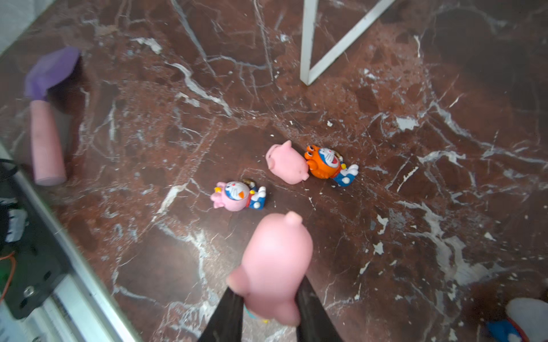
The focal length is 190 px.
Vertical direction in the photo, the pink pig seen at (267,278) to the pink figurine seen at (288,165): up.
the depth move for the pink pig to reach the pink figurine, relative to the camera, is farther
